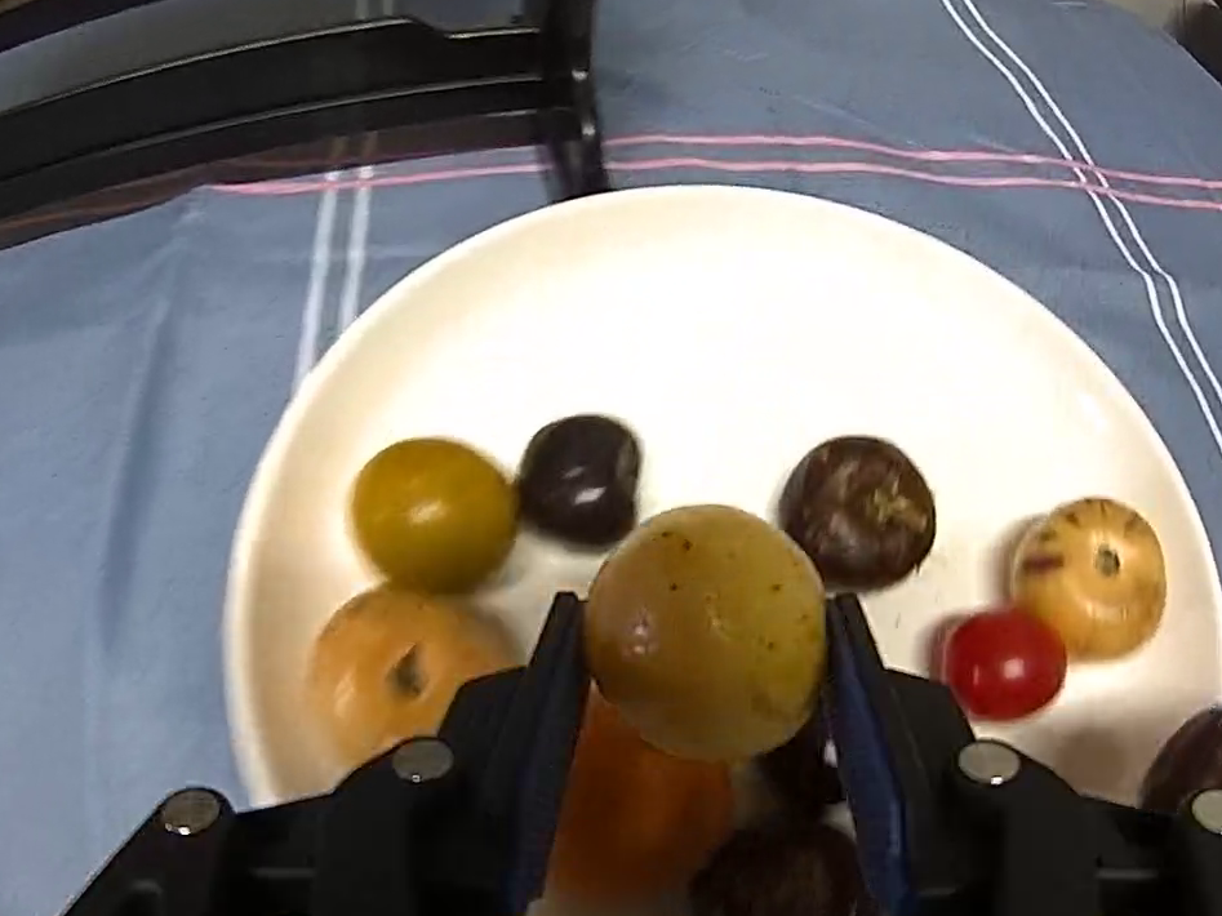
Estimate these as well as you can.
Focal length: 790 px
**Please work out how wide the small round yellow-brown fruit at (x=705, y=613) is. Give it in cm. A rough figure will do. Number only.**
3

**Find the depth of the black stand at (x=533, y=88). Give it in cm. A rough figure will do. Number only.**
26

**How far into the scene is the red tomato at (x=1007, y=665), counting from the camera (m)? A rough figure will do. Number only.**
0.17

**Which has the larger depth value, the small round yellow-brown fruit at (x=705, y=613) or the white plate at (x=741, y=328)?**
white plate

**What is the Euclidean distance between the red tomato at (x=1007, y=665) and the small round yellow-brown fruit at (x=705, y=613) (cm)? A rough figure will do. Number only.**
11

